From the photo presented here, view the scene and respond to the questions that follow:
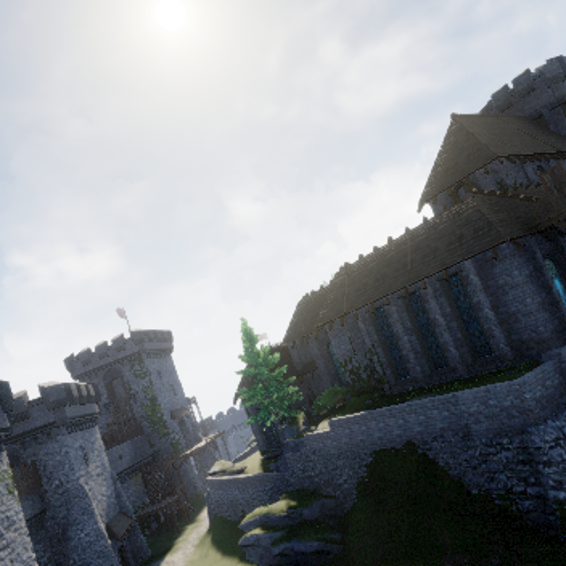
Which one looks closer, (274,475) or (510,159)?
(510,159)

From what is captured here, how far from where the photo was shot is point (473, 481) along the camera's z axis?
2382 cm

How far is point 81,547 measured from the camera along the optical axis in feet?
124

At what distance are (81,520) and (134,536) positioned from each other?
32.4 ft

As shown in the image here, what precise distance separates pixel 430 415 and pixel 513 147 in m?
21.9

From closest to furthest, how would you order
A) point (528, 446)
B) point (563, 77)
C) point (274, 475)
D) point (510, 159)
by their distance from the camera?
1. point (528, 446)
2. point (510, 159)
3. point (274, 475)
4. point (563, 77)

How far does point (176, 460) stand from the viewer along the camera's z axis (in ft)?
203

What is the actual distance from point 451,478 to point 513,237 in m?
12.2

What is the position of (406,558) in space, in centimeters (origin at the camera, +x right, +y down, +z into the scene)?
(591, 1331, 2436)

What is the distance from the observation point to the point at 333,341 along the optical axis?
3704 centimetres

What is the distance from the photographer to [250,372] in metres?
37.6

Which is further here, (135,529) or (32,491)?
(135,529)

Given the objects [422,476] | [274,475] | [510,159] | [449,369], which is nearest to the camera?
[422,476]

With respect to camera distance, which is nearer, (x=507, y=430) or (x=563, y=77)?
(x=507, y=430)

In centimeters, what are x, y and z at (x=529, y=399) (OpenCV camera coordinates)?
(1031, 494, 2142)

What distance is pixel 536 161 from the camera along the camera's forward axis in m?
38.1

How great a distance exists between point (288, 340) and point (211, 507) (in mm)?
16970

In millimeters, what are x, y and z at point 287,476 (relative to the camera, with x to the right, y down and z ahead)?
(298, 13915, 36281)

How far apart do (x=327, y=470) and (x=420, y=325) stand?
433 inches

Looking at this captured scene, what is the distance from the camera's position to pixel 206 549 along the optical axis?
41.8m

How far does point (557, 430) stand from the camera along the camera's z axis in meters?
20.5

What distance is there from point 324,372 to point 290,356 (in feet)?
15.8

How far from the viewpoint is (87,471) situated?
4198 centimetres
